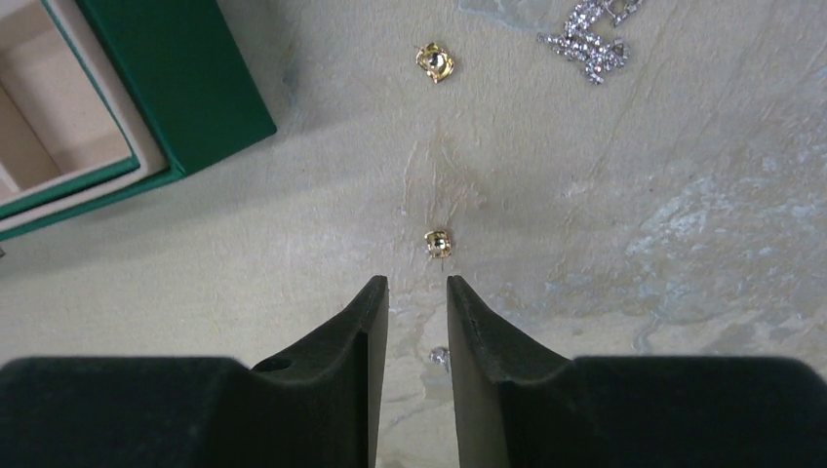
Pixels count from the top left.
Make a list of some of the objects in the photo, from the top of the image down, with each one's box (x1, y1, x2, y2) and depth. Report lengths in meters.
1. silver rhinestone jewelry: [537, 0, 643, 85]; 0.137 m
2. green box: [0, 0, 276, 240]; 0.122 m
3. small gold bead: [416, 43, 454, 83]; 0.144 m
4. small gold bead: [424, 230, 452, 259]; 0.176 m
5. silver rhinestone jewelry: [429, 346, 450, 372]; 0.203 m

